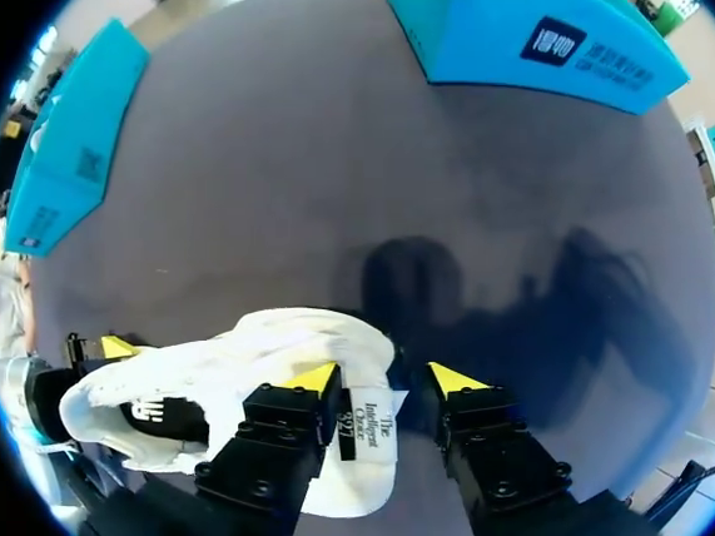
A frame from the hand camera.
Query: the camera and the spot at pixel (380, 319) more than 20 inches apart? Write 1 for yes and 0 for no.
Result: 0
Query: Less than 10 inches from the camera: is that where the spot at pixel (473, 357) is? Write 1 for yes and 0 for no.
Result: 1
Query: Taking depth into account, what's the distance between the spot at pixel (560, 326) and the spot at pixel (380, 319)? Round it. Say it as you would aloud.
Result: six inches
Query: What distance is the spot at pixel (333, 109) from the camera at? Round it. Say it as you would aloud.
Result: eight inches
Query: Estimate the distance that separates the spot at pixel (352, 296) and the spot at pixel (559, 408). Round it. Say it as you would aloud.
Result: eight inches
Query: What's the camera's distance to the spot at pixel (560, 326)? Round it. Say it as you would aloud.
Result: seven inches
